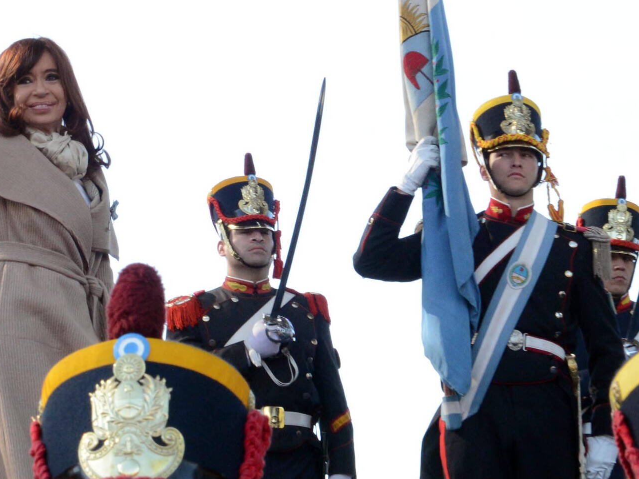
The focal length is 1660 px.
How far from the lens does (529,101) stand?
7287 mm

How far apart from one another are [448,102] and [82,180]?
1.64 metres

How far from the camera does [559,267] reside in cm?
693

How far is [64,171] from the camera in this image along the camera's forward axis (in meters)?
7.09

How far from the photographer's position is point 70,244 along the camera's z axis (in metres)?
6.99

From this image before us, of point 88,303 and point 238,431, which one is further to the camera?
point 88,303

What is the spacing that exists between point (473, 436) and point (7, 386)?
184 centimetres

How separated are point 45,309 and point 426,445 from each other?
1.66 meters

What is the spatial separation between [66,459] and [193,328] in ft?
10.4

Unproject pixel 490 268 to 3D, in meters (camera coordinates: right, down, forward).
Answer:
(0.71, 0.12, 6.92)

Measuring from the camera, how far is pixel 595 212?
10.4 meters

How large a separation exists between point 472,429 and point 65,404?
2094 millimetres

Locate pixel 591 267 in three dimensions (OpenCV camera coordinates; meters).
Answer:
(1.15, 0.12, 7.00)

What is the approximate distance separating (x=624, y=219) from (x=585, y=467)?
12.6 ft

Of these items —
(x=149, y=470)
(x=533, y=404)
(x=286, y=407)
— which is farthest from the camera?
(x=286, y=407)

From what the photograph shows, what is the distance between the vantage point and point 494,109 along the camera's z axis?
23.6ft

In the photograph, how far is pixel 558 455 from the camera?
6.55 m

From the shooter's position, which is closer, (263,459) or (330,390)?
(263,459)

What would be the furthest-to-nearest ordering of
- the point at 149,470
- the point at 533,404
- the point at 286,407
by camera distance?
the point at 286,407 → the point at 533,404 → the point at 149,470

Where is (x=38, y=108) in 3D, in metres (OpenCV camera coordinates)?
(-1.21, -0.56, 7.17)

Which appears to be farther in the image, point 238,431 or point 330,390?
point 330,390

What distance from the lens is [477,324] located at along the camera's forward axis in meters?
6.76

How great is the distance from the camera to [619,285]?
394 inches
